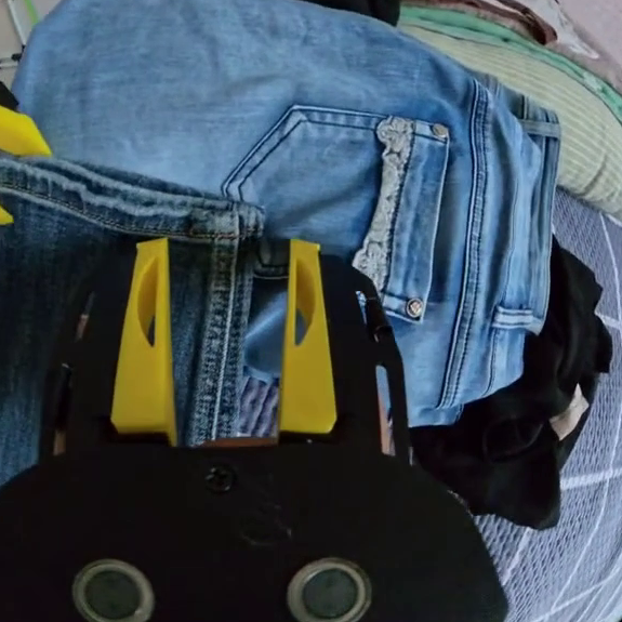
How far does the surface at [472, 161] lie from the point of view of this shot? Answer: 22.7 cm
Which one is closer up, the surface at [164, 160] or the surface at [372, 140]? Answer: the surface at [164, 160]
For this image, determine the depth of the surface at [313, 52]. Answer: 19.3 cm
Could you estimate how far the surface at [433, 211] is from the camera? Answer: 22.8 cm
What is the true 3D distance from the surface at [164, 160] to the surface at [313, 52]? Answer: 15.6 cm
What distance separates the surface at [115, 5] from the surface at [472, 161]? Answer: 35.1 cm
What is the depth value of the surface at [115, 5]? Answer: 13.3 cm
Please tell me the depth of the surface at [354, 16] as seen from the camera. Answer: 19.5 cm
